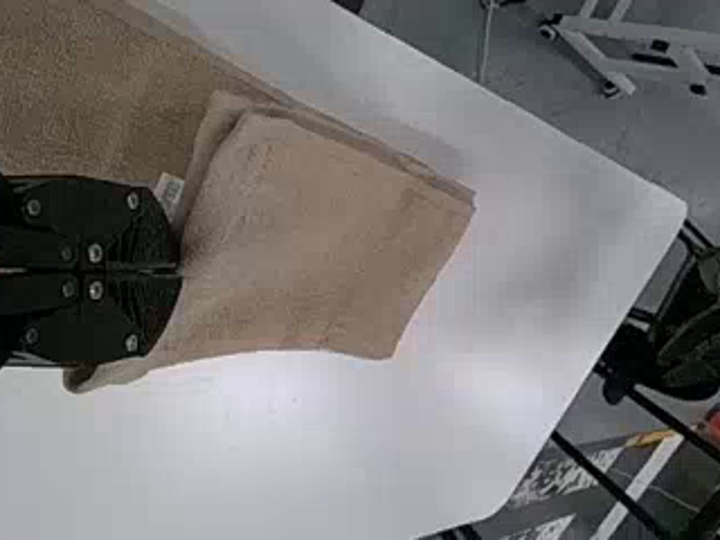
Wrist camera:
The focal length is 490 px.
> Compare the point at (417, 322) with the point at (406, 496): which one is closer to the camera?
point at (417, 322)
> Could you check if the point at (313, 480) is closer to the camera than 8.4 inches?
No
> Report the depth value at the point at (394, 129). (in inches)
14.7
